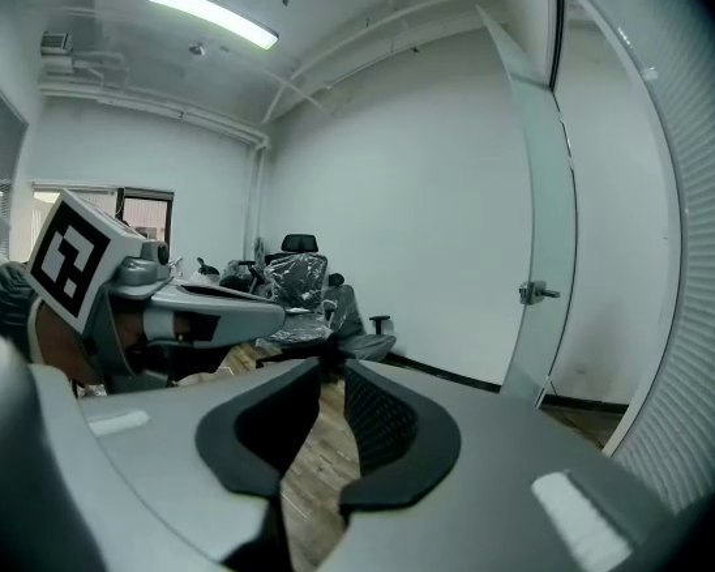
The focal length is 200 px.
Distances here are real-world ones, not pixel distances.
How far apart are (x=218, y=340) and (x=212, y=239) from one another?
276.8cm

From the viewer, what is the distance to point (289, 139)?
2252 mm

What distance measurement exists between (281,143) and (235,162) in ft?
2.437

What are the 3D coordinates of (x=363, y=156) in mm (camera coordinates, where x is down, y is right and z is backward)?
(-1255, 81, -1684)

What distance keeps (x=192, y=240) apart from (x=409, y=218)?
2.529 metres

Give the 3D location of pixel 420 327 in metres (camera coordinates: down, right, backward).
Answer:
(0.333, 0.511, -1.572)

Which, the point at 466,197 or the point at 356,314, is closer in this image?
the point at 466,197

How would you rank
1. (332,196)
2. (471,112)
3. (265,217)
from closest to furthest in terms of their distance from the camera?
(471,112)
(332,196)
(265,217)

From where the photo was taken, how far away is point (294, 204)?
89.22 inches

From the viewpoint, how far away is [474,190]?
1.230m

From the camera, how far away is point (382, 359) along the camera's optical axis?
5.388 ft

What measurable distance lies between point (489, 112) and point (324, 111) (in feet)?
5.895

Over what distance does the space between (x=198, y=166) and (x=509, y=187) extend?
3254mm

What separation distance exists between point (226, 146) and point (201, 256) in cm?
156.9

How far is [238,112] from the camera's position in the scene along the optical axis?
1.794 m

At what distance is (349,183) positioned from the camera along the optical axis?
1806 millimetres

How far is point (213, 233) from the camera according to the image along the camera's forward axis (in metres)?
2.131

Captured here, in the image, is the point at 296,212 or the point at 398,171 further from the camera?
the point at 296,212

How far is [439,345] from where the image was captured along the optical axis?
1499mm

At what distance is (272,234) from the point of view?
8.388 feet

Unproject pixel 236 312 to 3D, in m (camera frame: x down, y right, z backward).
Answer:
(0.021, -0.089, -0.130)

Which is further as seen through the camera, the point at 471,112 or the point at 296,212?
the point at 296,212

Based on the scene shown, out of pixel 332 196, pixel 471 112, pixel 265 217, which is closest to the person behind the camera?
pixel 471 112
